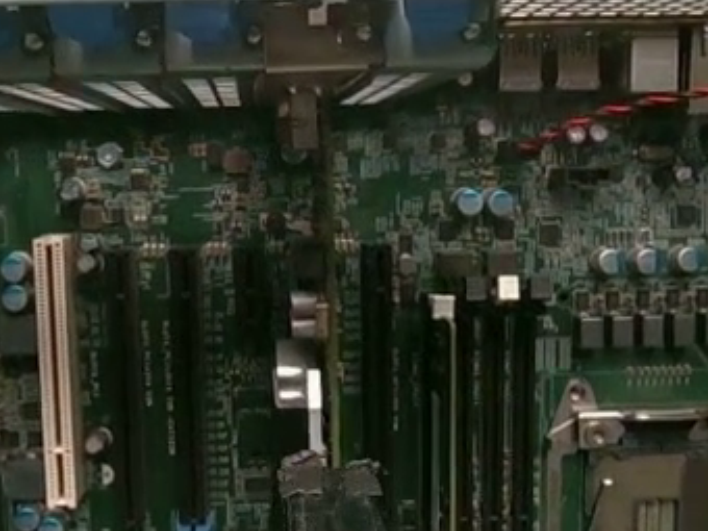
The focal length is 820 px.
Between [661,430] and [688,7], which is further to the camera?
[661,430]

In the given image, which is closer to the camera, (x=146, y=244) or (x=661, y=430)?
(x=146, y=244)

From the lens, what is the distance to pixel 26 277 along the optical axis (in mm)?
251

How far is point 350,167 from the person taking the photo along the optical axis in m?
0.264

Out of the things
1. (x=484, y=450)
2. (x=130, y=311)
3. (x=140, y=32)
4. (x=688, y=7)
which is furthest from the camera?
(x=484, y=450)

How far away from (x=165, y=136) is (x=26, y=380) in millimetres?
92

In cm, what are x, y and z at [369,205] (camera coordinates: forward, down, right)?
(26.7, -2.0, 0.5)

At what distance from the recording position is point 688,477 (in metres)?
0.289

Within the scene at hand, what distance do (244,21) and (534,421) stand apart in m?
0.182

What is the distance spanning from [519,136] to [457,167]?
22mm

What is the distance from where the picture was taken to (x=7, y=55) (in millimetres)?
146

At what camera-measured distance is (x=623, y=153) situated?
27.4cm

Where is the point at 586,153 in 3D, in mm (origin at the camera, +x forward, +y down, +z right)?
(271, -36, 74)

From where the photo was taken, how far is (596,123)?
10.26 inches

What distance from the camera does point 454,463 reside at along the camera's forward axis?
10.88 inches

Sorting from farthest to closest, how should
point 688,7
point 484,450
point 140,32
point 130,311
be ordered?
point 484,450, point 130,311, point 688,7, point 140,32

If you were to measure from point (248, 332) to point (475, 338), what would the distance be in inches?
2.91

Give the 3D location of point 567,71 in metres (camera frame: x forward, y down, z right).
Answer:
(0.254, -0.059, 0.064)

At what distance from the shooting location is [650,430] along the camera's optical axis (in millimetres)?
285

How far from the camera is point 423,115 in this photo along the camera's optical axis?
10.44 inches

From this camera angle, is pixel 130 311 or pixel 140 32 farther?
pixel 130 311

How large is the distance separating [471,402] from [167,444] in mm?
101

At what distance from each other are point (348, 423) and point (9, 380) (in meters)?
0.112
